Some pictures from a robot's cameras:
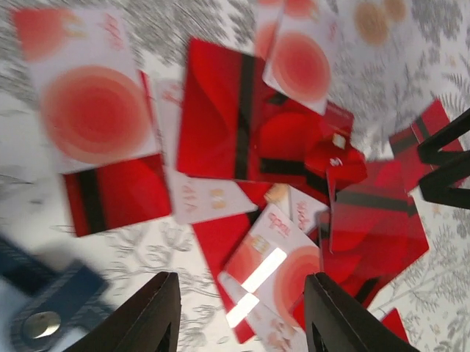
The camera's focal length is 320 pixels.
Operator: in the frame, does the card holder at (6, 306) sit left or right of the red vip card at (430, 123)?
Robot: left
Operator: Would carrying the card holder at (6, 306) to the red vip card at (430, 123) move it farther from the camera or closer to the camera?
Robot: farther
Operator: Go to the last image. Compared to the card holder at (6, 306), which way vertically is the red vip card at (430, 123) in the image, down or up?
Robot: up
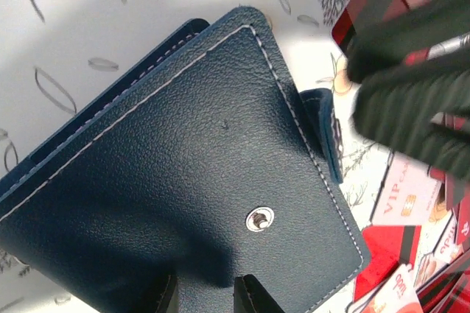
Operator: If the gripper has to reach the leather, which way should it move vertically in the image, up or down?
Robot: up
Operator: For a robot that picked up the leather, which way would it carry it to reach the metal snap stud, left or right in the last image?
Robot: right
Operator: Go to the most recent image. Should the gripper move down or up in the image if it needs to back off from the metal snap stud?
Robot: down
